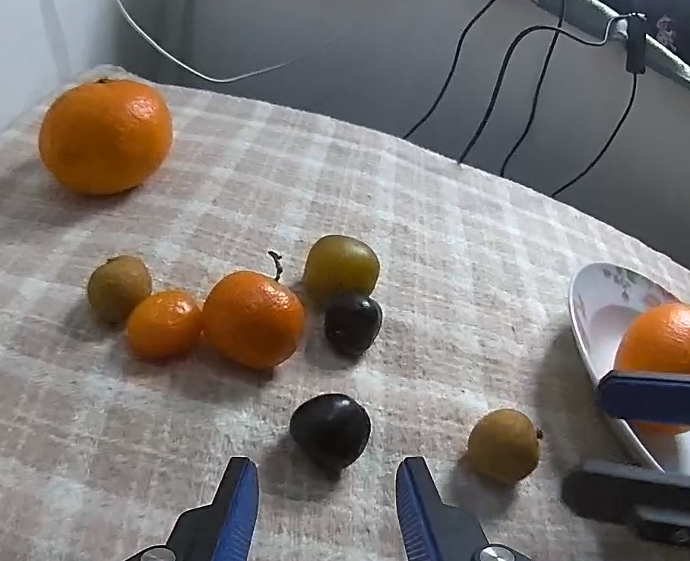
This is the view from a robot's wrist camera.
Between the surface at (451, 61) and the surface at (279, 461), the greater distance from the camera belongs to the surface at (451, 61).
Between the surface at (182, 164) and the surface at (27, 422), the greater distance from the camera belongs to the surface at (182, 164).
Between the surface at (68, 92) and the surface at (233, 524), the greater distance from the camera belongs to the surface at (68, 92).
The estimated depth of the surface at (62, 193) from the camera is 21.4 centimetres.
